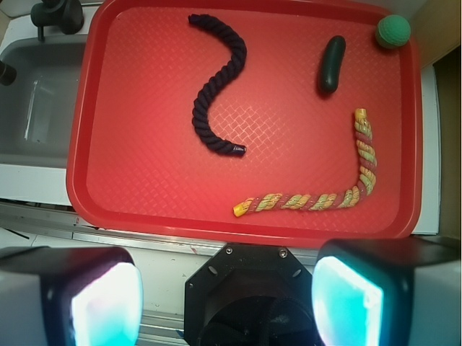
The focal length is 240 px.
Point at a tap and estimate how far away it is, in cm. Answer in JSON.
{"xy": [54, 14], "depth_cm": 27.8}
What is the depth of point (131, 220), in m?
0.267
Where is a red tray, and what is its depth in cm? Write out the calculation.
Pixel: (131, 181)
Edges: (73, 123), (421, 123)
Size in pixels = 421 - 73 = 348 px
Physical size: about 41.0 cm
Depth = focal length * physical size / size in pixels = 240 * 41.0 / 348 = 28.3 cm
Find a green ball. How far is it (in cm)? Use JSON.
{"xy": [393, 30], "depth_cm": 25.7}
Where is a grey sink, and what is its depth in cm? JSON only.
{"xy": [36, 108], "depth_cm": 29.9}
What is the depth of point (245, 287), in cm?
20.7
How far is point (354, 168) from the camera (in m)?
0.273
